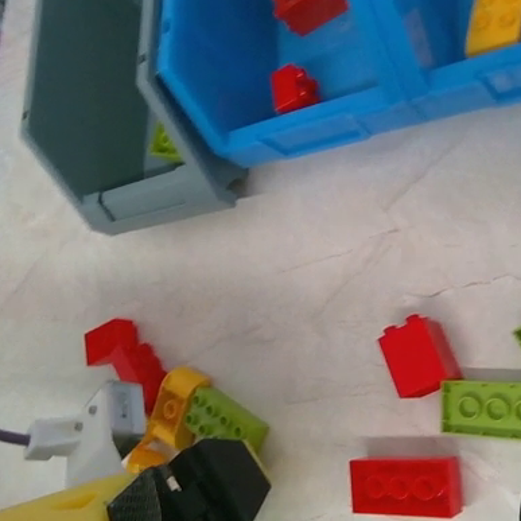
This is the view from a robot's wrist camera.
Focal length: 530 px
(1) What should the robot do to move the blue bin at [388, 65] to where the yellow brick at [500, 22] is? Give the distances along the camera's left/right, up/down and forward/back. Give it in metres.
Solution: 0.070 m right; 0.037 m up; 0.024 m forward
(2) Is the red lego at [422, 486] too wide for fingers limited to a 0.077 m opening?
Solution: No
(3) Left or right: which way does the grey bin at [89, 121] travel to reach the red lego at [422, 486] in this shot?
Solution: Right
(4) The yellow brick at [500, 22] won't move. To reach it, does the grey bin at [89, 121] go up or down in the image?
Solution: Up
